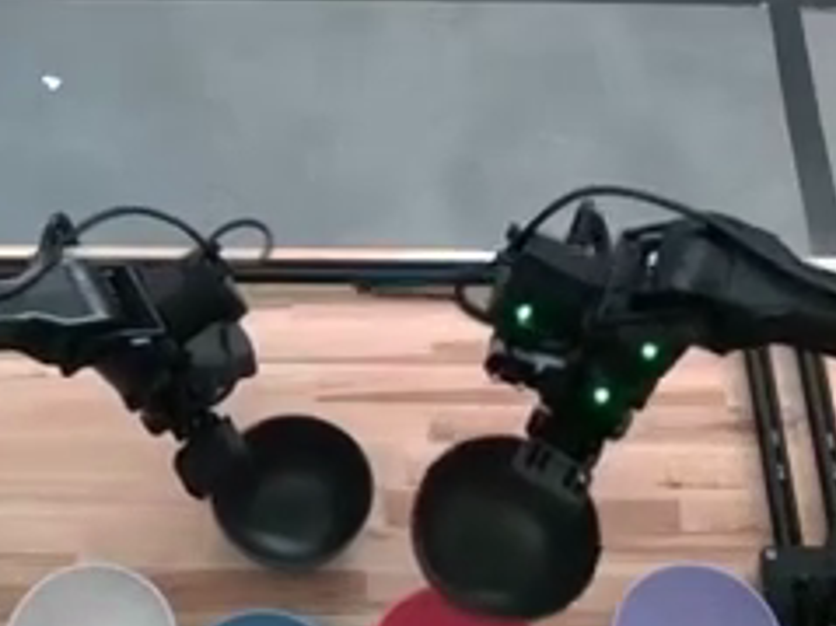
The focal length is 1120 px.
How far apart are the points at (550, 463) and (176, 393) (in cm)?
33.3
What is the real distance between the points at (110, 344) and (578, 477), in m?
0.355
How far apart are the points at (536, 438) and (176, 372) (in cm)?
31.5
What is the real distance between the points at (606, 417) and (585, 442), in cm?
2.8
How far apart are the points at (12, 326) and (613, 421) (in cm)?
43.2
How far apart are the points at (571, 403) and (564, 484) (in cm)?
6.2
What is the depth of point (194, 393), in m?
0.960
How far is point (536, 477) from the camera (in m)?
0.763
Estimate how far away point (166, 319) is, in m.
0.874
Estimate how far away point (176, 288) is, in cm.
87.1
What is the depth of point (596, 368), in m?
0.755
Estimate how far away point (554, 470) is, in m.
0.768
